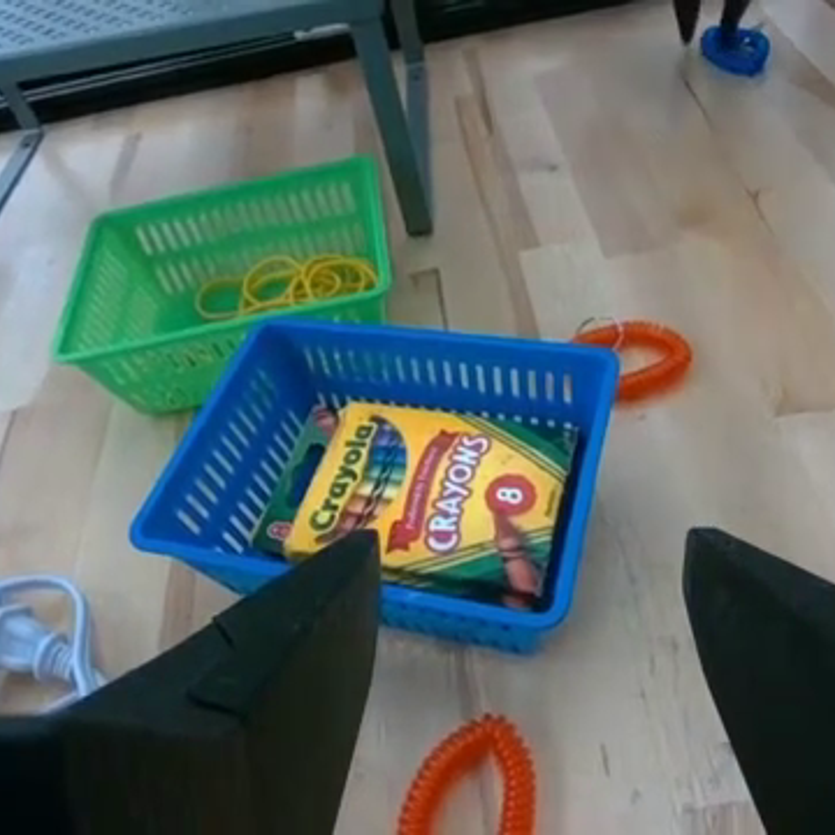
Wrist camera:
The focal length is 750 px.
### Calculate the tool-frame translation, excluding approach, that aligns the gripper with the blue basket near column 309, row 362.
7.9 cm left and 2.9 cm down.

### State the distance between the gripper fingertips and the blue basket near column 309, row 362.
Around 23.0 cm.

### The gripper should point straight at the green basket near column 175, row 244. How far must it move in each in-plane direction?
16.9 cm left and 0.9 cm up.

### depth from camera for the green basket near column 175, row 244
Around 40.3 cm.

